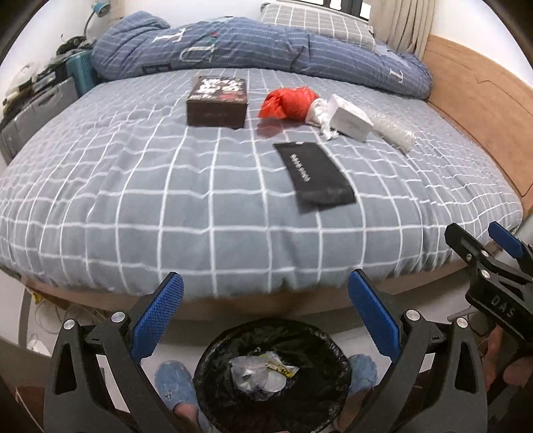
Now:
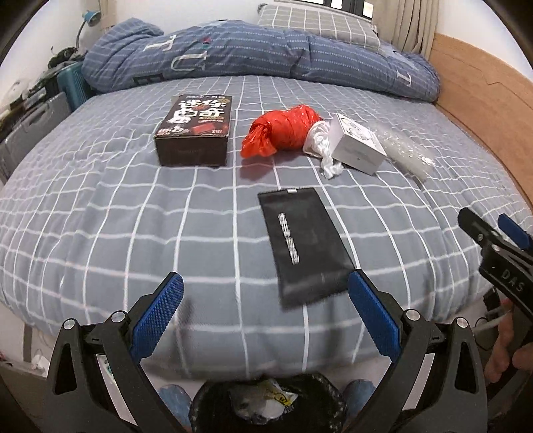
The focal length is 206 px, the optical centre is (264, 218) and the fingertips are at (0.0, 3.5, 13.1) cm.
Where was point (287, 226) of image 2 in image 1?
[298, 161]
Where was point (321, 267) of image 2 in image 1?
[327, 185]
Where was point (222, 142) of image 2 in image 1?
[243, 108]
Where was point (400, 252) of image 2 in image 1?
[387, 187]
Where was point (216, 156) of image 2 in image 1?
[236, 120]
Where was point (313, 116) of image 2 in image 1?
[314, 95]
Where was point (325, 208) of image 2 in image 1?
[326, 155]
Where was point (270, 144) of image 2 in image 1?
[282, 110]
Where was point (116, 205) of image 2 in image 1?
[152, 149]
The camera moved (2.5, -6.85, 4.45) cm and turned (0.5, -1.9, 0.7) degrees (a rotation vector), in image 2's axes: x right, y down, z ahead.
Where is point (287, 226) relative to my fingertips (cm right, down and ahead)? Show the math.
In image 1: (298, 161)
Lens distortion: small
With the camera's turn undone = (298, 161) rotated by (-0.5, 1.9, -0.7) degrees = (304, 162)
Parallax in y = 162 - 226 = -64 px
Pixels from centre = 162 - 218 = -56 px
Depth = (focal length * move down - pixels from centre * move ahead) / parallax = (206 * (-6.85) - (-56) * 4.45) / (-64) = (-1411.1 - (-249.2)) / (-64) = -1161.9 / (-64) = 18.2 cm
Right of the camera = (x - centre x) * depth / focal length = (287 - 264) * 18.2 / 206 = 2.0 cm
Down from the camera = (y - centre y) * depth / focal length = (226 - 218) * 18.2 / 206 = 0.7 cm
Offset = (right, down, depth) - fingertips = (2.0, 0.7, 18.2) - (0.0, 3.5, 13.1) = (2.0, -2.8, 5.1) cm
Between the fingers? no
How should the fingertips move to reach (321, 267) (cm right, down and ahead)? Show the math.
In image 1: (327, 185)
Lens distortion: small
With the camera's turn undone = (327, 185) rotated by (-0.5, 1.9, -0.7) degrees = (334, 186)
Parallax in y = 186 - 267 = -81 px
Pixels from centre = 186 - 218 = -32 px
Depth = (focal length * move down - pixels from centre * move ahead) / parallax = (206 * (-6.85) - (-32) * 4.45) / (-81) = (-1411.1 - (-142.4)) / (-81) = -1268.7 / (-81) = 15.7 cm
Right of the camera ≈ 4.6 cm
Down from the camera ≈ 3.9 cm
Offset = (right, down, depth) - fingertips = (4.6, 3.9, 15.7) - (0.0, 3.5, 13.1) = (4.6, 0.4, 2.6) cm
Between the fingers? no
